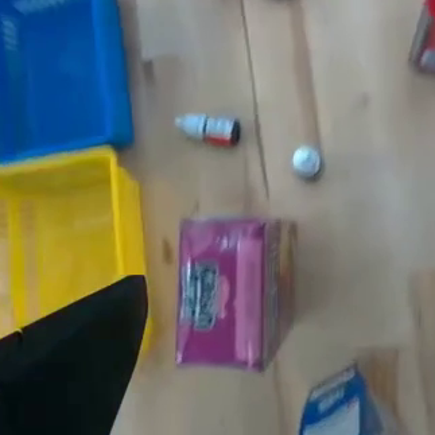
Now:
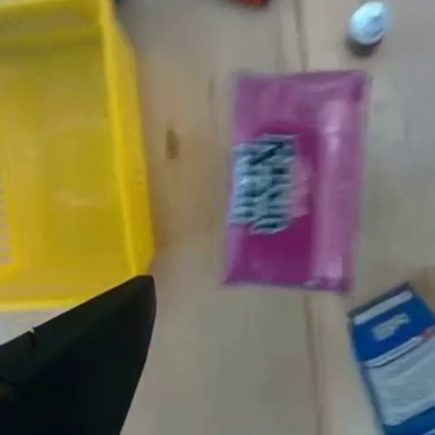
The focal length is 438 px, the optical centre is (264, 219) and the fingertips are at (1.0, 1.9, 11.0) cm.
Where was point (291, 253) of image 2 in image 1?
[219, 343]
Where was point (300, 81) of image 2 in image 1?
[222, 225]
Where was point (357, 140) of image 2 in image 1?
[257, 265]
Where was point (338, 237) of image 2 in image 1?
[249, 332]
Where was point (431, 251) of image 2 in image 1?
[377, 334]
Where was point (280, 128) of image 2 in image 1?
[208, 256]
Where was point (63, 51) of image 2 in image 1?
[87, 186]
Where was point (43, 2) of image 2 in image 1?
[71, 160]
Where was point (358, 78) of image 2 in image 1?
[260, 223]
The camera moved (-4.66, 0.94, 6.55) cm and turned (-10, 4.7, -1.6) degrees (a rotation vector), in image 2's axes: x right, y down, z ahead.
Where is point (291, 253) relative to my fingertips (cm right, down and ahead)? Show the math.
Match in image 1: (219, 343)
Lens distortion: small
With the camera's turn undone = (219, 343) rotated by (10, -4.7, 1.6) degrees = (182, 263)
Shift in x = 182 − 291 = -109 px
Pixels from centre = 182 − 264 = -82 px
Depth = (focal length × move right − pixels from centre × move ahead) / shift = (438 × (-4.66) − (-82) × 6.55) / (-109) = (-2041.08 − (-537.1)) / (-109) = -1503.98 / (-109) = 13.8 cm
Right of the camera = (x − centre x) × depth / focal length = (291 − 264) × 13.8 / 438 = 0.9 cm
Down from the camera = (y − centre y) × depth / focal length = (253 − 219) × 13.8 / 438 = 1.1 cm
Offset = (right, down, depth) − fingertips = (0.9, 1.1, 13.8) − (1.0, 1.9, 11.0) = (-0.1, -0.8, 2.8) cm
Would the fingertips close on that exact spot? no
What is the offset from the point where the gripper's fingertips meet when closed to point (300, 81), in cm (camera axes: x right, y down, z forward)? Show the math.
Match in image 1: (222, 225)
Lens distortion: small
With the camera's turn undone = (222, 225) rotated by (10, -4.7, 1.6) degrees = (185, 146)
Shift in x = 185 − 300 = -115 px
Pixels from centre = 185 − 264 = -79 px
Depth = (focal length × move right − pixels from centre × move ahead) / shift = (438 × (-4.66) − (-79) × 6.55) / (-115) = (-2041.08 − (-517.45)) / (-115) = -1523.63 / (-115) = 13.2 cm
Right of the camera = (x − centre x) × depth / focal length = (300 − 264) × 13.2 / 438 = 1.1 cm
Down from the camera = (y − centre y) × depth / focal length = (81 − 219) × 13.2 / 438 = -4.2 cm
Offset = (right, down, depth) − fingertips = (1.1, -4.2, 13.2) − (1.0, 1.9, 11.0) = (0.1, -6.1, 2.2) cm
Would the fingertips close on that exact spot? no
